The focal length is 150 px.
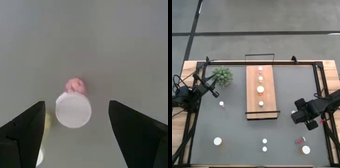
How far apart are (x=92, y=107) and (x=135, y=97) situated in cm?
4.9

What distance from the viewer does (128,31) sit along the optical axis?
158 mm

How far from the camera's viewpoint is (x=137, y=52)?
0.164 meters

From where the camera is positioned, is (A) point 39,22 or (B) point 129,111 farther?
(A) point 39,22

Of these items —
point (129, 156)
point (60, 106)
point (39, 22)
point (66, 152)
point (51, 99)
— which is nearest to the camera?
point (129, 156)

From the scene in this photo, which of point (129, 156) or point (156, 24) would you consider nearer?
point (129, 156)

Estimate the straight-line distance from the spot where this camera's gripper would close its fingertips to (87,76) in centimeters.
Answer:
6.5

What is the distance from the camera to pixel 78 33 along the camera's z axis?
6.13 inches

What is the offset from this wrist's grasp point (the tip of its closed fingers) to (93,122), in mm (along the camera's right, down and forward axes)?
(14, 28, 75)

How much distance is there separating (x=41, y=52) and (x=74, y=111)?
81 millimetres

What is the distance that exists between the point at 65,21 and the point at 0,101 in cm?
11.9

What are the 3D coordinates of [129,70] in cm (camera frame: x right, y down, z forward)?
(4.8, -1.4, 16.9)

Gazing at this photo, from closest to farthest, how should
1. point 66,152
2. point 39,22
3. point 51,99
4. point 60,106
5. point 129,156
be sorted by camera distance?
1. point 129,156
2. point 60,106
3. point 39,22
4. point 51,99
5. point 66,152

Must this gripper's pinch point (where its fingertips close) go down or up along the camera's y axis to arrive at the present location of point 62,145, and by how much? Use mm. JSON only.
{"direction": "down", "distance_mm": 59}

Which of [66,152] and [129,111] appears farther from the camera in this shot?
[66,152]

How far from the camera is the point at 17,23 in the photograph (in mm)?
149

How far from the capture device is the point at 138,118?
0.079 m

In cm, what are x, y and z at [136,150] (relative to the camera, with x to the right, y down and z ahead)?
(2.5, 3.3, 7.8)

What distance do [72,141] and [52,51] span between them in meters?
0.113

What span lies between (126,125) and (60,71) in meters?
0.101

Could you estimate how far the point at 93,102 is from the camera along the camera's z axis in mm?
177

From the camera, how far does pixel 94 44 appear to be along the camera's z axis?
0.524 feet

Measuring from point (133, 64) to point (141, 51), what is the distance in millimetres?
16

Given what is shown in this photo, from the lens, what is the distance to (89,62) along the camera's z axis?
0.540ft

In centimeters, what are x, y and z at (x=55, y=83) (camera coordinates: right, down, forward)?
(-3.2, -0.1, 16.9)

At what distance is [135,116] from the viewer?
8.1 cm

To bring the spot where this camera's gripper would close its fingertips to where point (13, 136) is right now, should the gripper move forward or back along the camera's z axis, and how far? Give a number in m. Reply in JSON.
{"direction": "back", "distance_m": 0.051}
